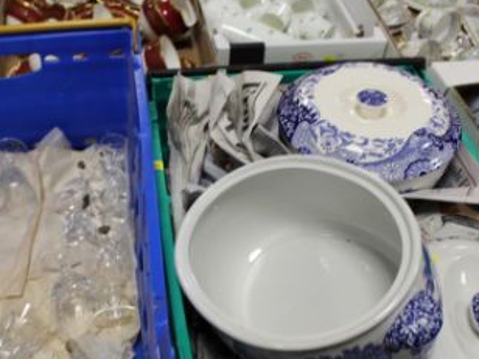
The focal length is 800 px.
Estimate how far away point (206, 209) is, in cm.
95.4
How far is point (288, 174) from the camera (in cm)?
99.3
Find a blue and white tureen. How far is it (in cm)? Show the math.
Position in the image: (372, 121)
Endpoints: (282, 97), (458, 146)
Size in the image = √((458 − 282)² + (146 − 97)²) = 183 px
Actual size ≈ 23.5 cm
Depth = focal length × actual size / size in the image = 800 × 23.5 / 183 = 102.7 cm
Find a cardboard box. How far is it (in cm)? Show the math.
Position in the image: (313, 50)
Endpoints: (212, 55), (378, 24)
Size in the image = √((378 − 212)² + (55 − 24)²) = 169 px
Actual size ≈ 26.0 cm
Depth = focal length × actual size / size in the image = 800 × 26.0 / 169 = 123.1 cm
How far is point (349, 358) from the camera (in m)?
0.846
